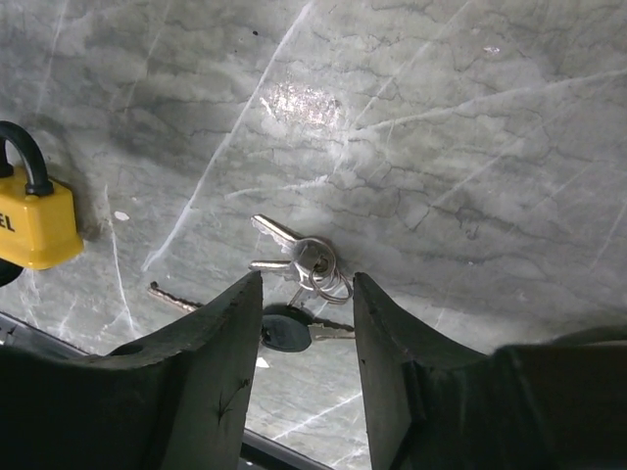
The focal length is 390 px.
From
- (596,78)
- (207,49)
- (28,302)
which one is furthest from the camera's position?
(28,302)

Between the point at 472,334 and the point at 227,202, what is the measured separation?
4.63 inches

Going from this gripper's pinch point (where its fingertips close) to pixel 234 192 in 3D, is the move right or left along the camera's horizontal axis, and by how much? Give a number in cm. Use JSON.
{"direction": "left", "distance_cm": 3.1}

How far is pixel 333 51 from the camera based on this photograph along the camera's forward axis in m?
0.122

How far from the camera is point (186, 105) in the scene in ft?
0.482

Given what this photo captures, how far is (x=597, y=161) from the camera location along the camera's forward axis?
0.378ft

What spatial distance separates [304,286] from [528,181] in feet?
0.325

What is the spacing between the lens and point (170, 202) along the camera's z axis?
174 millimetres

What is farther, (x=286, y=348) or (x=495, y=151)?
(x=286, y=348)

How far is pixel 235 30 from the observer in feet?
0.418

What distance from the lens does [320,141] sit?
0.138 m

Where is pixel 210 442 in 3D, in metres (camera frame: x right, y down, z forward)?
(-0.024, 0.045, 0.081)

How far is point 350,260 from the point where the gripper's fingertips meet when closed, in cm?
2.2

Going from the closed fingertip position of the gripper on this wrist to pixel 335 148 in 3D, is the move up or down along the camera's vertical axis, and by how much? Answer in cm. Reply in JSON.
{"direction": "up", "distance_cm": 4.9}

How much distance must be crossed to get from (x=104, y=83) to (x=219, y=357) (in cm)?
12.6

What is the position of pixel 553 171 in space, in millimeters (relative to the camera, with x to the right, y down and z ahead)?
(73, -19, 120)

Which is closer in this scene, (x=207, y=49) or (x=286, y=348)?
(x=207, y=49)

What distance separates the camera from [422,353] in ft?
0.241

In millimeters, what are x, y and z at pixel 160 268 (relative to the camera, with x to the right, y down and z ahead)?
(-83, 19, 199)

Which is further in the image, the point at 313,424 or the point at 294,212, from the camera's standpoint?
the point at 313,424

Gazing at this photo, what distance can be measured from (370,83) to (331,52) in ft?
0.052

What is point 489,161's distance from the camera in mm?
124

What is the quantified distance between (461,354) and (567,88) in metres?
0.085

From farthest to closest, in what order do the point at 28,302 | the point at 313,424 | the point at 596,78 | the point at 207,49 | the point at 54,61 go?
the point at 28,302 > the point at 313,424 > the point at 54,61 > the point at 207,49 > the point at 596,78

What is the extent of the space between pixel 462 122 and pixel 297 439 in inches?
8.46

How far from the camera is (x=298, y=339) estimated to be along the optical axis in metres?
0.185

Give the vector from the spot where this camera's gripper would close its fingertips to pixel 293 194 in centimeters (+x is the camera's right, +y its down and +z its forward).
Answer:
(-0.5, -3.4, 0.3)
